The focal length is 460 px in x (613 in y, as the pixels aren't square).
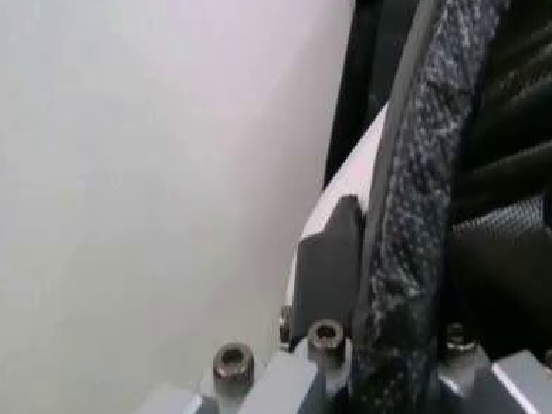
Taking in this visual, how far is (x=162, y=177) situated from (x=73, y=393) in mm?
183

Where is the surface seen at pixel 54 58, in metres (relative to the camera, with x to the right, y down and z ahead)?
(-0.159, -0.080, 0.351)

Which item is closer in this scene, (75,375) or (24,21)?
(24,21)

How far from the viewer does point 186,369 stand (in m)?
0.447

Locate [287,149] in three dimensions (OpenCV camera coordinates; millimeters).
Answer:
(10, -36, 391)

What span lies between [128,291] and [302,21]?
22.8 centimetres

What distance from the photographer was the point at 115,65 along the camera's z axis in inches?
14.05

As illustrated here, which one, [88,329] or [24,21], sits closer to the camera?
[24,21]

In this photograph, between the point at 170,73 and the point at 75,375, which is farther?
the point at 75,375

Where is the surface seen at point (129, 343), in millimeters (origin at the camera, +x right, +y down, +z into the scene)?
(-132, 94, 431)

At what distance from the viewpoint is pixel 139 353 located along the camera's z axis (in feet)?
1.429

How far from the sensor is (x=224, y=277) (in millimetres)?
422

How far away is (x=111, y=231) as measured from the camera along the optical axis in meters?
0.397

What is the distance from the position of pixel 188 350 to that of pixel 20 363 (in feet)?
0.467

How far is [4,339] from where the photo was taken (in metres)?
0.415

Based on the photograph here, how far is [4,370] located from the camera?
42.5 centimetres

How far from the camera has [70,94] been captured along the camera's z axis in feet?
1.180

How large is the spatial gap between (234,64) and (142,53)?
2.66 inches

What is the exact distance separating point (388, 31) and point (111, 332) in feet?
1.001

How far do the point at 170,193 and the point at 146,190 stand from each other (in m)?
0.019

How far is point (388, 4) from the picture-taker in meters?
0.312
